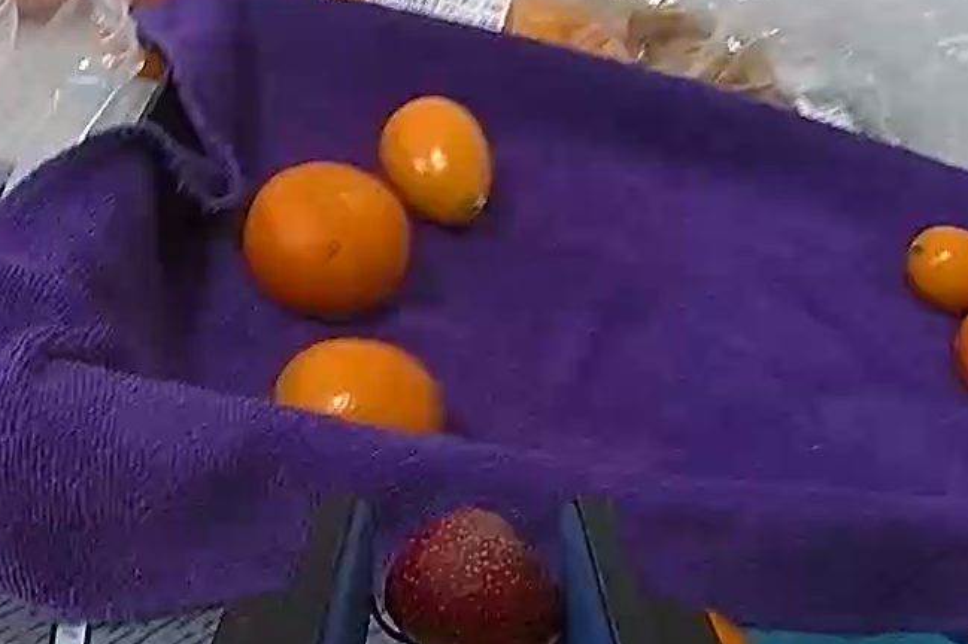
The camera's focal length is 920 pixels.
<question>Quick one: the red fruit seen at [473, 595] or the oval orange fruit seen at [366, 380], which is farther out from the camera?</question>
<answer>the oval orange fruit</answer>
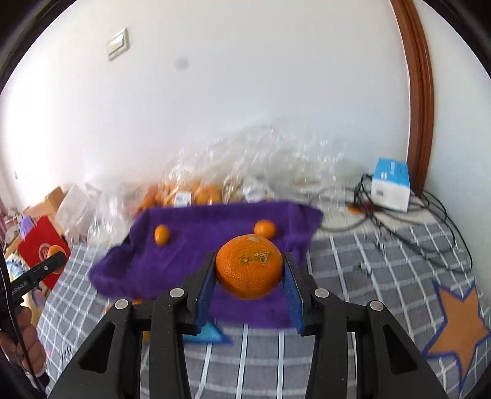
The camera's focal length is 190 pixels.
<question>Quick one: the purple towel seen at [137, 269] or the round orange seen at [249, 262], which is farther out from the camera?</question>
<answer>the purple towel</answer>
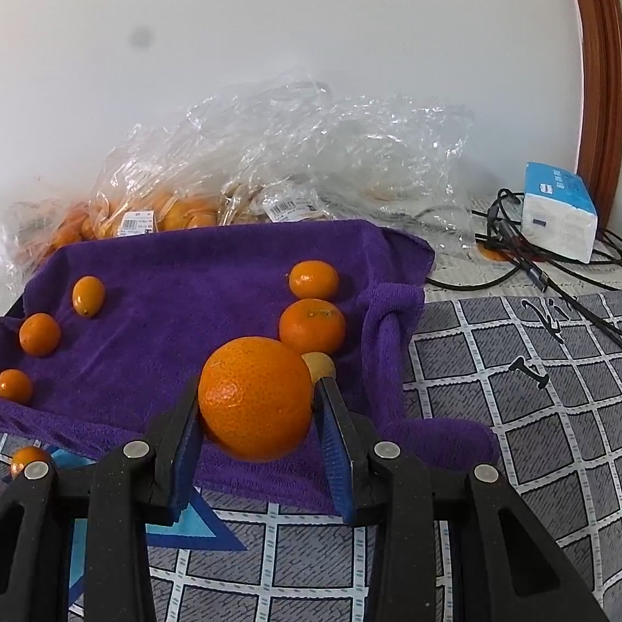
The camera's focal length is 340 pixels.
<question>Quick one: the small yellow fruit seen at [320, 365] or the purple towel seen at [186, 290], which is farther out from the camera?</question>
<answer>the purple towel</answer>
